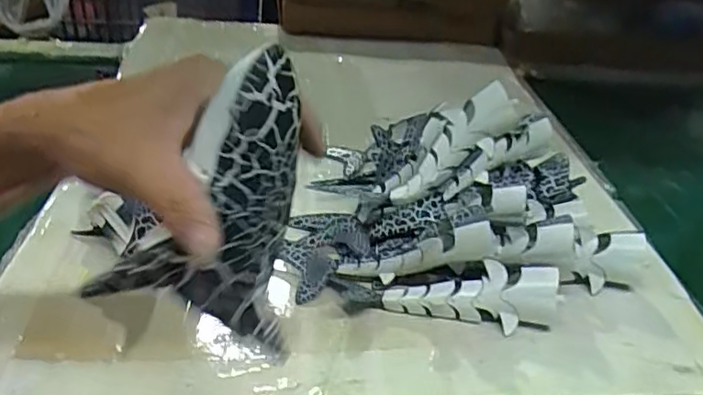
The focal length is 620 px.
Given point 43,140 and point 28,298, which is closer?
point 43,140

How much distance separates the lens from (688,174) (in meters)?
0.802

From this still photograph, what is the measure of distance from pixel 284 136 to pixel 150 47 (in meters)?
0.867

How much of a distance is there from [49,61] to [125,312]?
0.658 meters

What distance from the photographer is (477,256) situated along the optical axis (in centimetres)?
52.2

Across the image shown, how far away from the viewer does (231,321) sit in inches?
13.58

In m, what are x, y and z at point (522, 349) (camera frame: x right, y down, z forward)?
(0.138, 0.123, 0.498)

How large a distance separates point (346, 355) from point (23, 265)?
314mm

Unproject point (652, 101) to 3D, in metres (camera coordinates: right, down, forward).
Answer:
(0.542, -0.173, 1.113)

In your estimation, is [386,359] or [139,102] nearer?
[139,102]

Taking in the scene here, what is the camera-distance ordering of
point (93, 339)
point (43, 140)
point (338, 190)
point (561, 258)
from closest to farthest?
point (43, 140), point (93, 339), point (561, 258), point (338, 190)

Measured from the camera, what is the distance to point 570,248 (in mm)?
527

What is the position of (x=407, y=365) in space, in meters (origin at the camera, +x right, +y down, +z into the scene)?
(0.043, 0.131, 0.481)

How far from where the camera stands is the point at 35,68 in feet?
3.316

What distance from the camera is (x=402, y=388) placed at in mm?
462

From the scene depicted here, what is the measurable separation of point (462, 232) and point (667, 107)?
0.797 metres

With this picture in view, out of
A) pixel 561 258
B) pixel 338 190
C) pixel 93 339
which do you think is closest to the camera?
pixel 93 339

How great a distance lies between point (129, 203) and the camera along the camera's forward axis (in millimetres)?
526

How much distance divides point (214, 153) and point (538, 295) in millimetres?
322

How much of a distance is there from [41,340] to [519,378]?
370 millimetres

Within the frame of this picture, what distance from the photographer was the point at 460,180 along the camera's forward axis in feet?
1.852

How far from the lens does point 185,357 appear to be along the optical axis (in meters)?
0.469

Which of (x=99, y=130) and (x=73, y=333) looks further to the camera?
(x=73, y=333)
